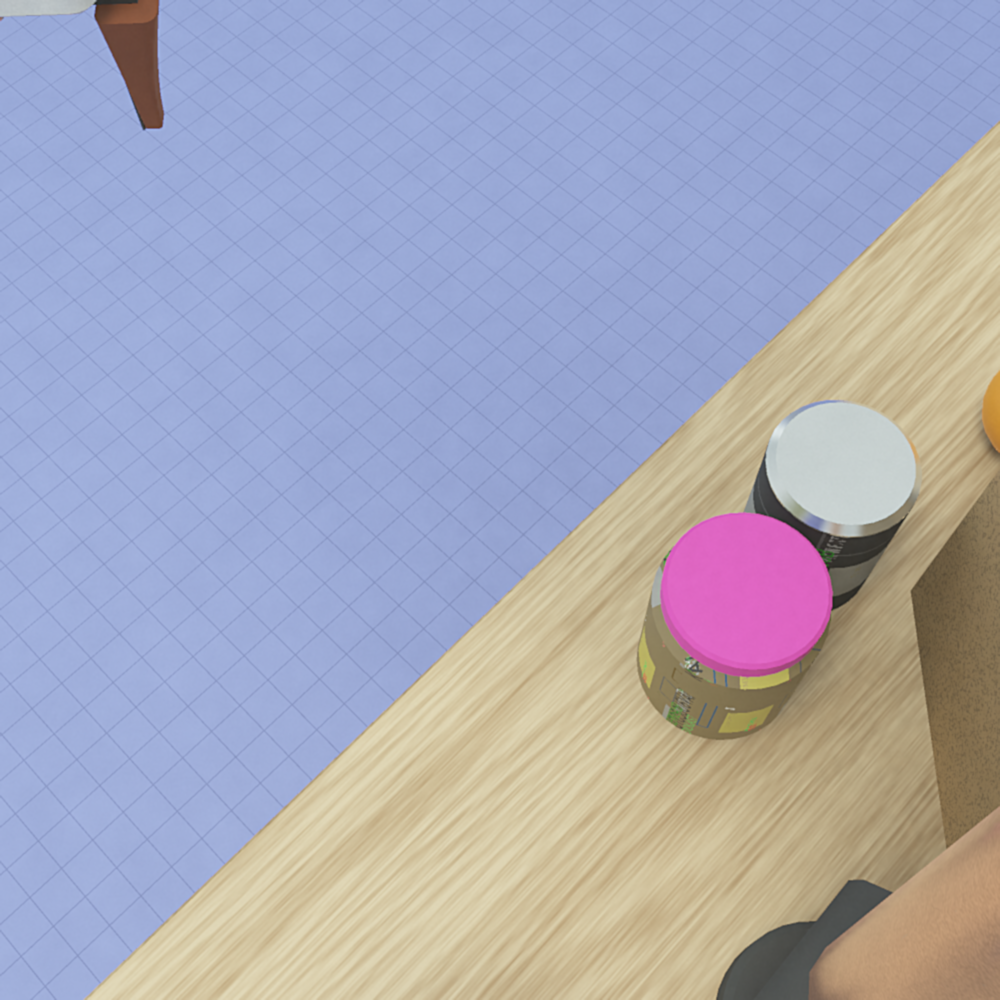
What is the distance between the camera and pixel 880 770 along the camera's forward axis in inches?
25.33

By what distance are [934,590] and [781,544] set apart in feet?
0.39

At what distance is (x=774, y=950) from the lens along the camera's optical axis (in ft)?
1.88

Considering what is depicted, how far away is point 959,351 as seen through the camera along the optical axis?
29.69 inches

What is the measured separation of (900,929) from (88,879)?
3.834ft

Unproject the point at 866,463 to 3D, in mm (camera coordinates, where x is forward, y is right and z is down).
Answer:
(598, 174, -17)

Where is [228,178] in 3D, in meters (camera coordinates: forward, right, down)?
(1.755, -0.379, -0.449)

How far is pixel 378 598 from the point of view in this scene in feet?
4.83

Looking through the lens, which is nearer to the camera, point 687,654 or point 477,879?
point 687,654

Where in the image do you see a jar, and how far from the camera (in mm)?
(733,625), 562 mm

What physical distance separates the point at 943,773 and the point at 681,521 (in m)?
0.19

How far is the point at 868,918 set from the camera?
40.4cm

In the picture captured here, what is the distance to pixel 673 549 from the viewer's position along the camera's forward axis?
58.0 centimetres

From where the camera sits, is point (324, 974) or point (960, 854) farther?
point (324, 974)

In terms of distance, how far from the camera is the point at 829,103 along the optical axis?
1.80 meters

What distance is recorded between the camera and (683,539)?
0.58 metres

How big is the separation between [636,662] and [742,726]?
0.07m

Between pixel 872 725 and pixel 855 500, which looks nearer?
pixel 855 500
